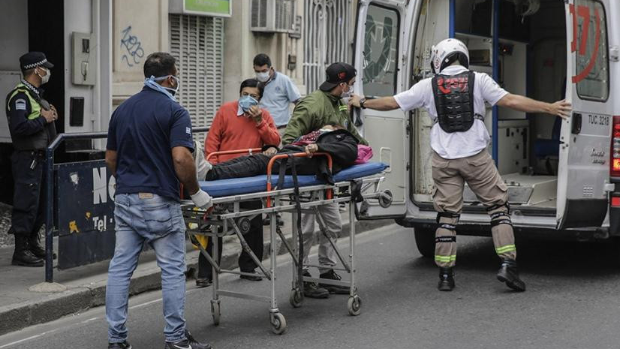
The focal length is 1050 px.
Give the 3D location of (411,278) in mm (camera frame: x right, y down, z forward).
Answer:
(848, 870, 8752)

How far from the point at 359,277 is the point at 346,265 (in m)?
1.28

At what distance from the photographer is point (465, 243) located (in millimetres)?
10514

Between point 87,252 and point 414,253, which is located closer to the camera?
point 87,252

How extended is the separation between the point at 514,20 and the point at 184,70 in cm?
428

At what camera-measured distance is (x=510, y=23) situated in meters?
11.2

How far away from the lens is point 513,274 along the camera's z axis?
804 centimetres

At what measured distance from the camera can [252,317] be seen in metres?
7.37

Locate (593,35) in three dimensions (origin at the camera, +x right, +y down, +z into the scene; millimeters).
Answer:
(2252, -1104, 8322)

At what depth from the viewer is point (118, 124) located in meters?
6.27

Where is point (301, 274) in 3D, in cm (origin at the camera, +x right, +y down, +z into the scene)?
(-6, 69, 721)

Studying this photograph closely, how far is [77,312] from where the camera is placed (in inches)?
302

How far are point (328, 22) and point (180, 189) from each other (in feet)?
34.4

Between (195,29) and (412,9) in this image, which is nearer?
(412,9)

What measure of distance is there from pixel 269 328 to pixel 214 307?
1.30ft

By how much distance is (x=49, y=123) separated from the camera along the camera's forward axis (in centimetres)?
874

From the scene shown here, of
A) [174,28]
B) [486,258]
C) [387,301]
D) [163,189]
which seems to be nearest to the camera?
[163,189]

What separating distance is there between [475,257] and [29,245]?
13.1ft

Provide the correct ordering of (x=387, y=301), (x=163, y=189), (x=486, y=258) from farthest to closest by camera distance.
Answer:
(x=486, y=258) > (x=387, y=301) > (x=163, y=189)

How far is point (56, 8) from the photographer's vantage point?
10618 millimetres

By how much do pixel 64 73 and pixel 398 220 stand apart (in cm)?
387

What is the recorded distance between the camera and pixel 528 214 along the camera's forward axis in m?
8.49
